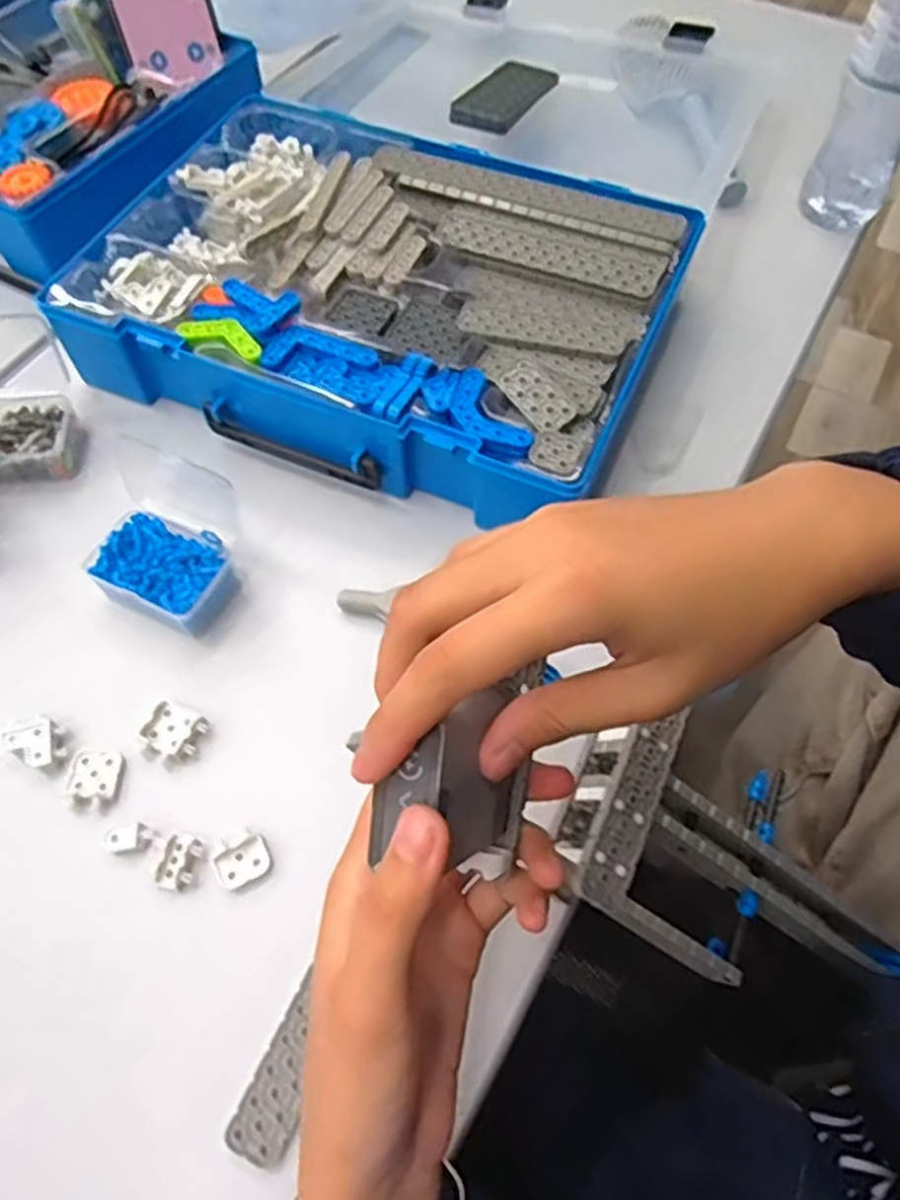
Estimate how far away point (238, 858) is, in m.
0.37
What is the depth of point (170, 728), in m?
0.40
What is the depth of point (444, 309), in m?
0.49
